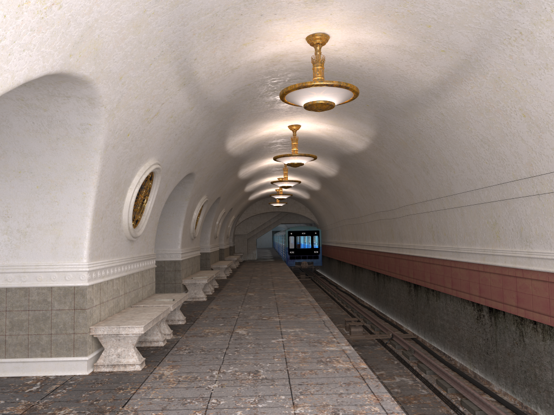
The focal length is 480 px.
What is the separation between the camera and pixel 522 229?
663cm

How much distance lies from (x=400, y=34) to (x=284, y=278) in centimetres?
1251

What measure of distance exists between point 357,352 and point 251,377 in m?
6.24

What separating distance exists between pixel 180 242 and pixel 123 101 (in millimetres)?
6780

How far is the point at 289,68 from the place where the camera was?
714 cm

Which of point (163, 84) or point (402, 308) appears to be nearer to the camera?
point (163, 84)

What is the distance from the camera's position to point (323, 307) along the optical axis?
17743 mm

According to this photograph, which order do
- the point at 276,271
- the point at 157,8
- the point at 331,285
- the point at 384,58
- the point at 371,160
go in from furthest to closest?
the point at 331,285, the point at 276,271, the point at 371,160, the point at 384,58, the point at 157,8

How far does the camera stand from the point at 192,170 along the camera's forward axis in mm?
9860

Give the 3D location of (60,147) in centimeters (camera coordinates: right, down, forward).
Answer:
(-228, -64, 506)

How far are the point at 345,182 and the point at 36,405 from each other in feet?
41.6

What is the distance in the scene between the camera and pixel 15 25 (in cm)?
294

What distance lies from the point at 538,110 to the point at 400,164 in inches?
197

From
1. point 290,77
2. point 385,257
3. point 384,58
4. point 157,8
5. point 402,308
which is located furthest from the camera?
point 385,257

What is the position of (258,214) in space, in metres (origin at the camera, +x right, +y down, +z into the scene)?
(-1.18, 0.43, 30.33)

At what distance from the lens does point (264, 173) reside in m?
18.2

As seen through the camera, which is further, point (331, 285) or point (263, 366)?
point (331, 285)

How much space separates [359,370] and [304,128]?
7.02 metres

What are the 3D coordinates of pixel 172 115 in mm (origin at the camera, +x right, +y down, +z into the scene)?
(-1416, -1247, 6522)

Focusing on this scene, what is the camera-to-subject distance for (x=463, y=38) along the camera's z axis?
17.2 feet

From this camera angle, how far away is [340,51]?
654cm

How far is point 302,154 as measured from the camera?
10446mm

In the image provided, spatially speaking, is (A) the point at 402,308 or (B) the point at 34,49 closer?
(B) the point at 34,49
